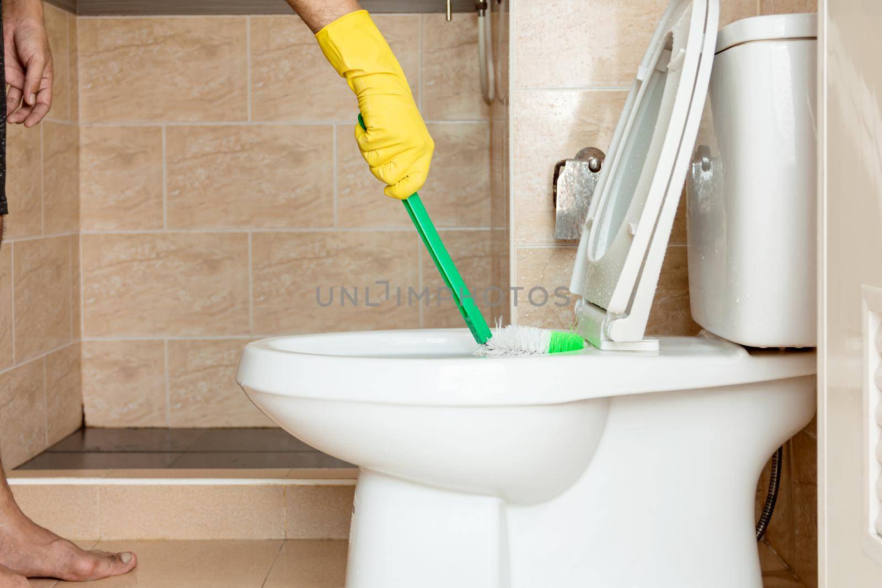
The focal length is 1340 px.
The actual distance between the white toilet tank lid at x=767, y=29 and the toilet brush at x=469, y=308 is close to 48cm.
